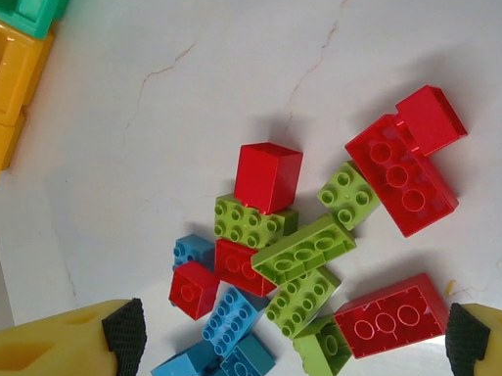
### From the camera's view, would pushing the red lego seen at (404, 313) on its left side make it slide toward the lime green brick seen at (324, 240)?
no

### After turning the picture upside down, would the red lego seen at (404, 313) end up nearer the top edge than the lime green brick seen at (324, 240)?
yes

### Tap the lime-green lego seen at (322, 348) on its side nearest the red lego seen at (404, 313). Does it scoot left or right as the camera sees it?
left

